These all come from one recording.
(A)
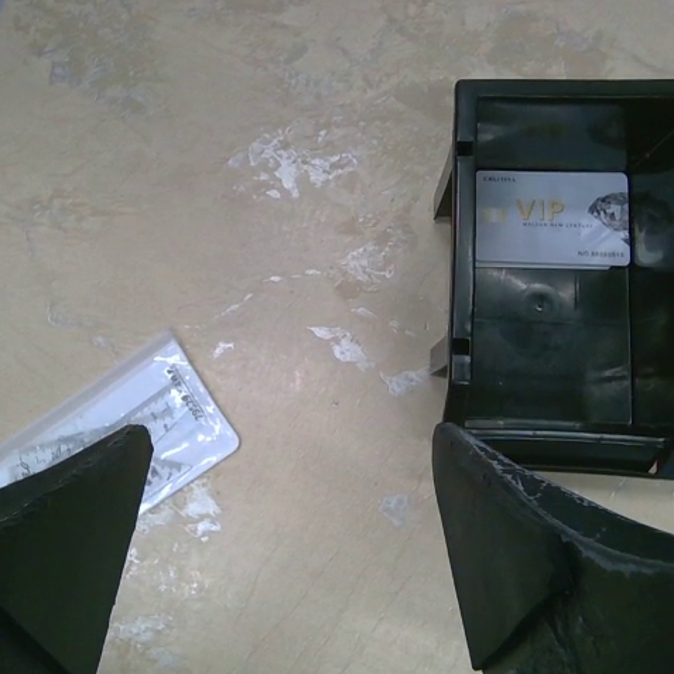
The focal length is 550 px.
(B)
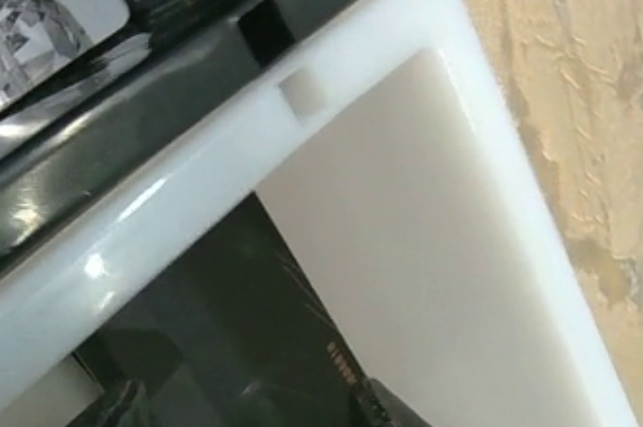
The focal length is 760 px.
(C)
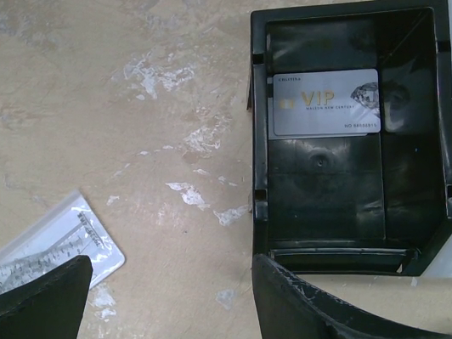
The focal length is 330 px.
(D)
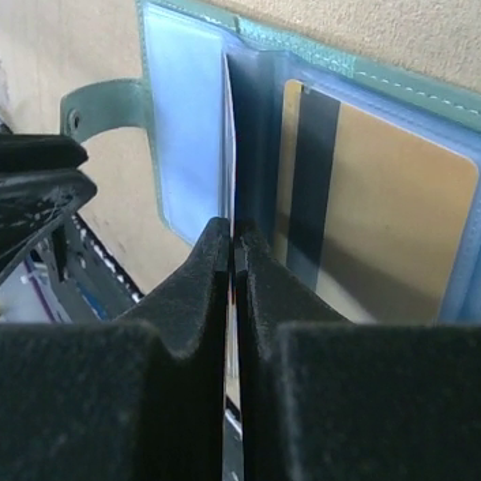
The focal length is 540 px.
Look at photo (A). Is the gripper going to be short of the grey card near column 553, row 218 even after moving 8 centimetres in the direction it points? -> yes
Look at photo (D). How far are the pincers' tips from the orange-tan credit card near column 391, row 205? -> around 5 centimetres
